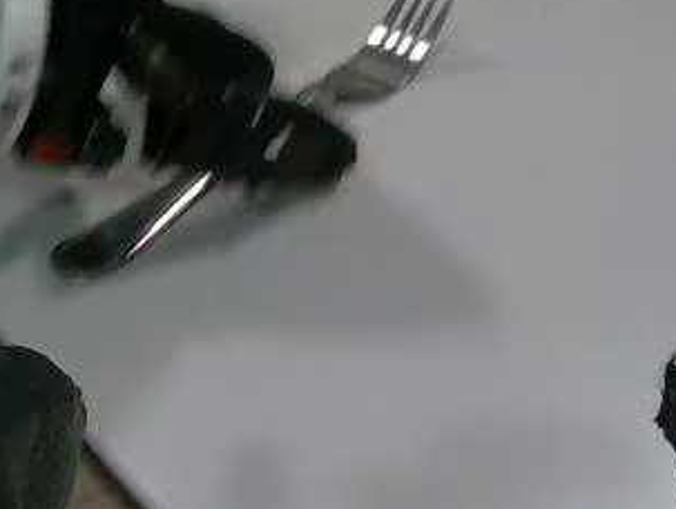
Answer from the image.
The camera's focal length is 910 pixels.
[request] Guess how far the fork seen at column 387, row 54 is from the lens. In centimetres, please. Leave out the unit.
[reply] 35.6
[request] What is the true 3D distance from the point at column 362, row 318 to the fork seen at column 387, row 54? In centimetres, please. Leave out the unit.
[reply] 13.4
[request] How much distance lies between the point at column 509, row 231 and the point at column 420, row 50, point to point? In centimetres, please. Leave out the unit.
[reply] 10.3
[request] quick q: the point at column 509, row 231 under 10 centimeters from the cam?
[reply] no
